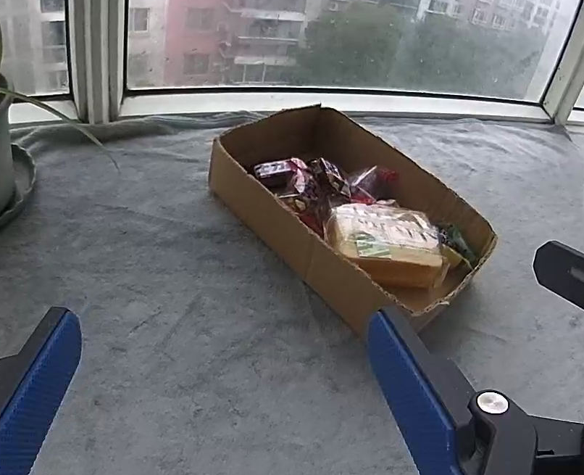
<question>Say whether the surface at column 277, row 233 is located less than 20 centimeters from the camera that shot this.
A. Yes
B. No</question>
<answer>B</answer>
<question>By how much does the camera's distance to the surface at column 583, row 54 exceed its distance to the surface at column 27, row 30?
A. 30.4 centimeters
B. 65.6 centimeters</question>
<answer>A</answer>
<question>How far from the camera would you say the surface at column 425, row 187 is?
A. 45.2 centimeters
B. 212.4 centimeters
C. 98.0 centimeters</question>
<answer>A</answer>
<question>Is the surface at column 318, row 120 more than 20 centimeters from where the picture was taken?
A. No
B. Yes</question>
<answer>B</answer>
